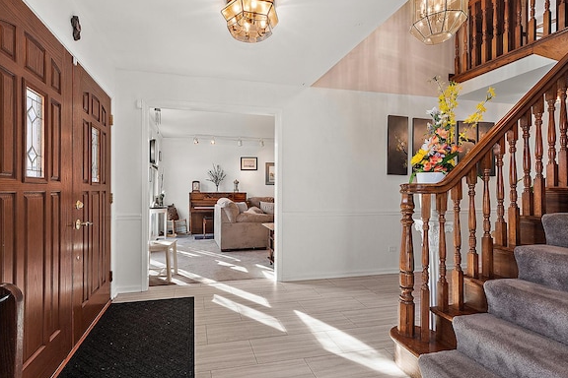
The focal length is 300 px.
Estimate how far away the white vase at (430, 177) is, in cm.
211.5
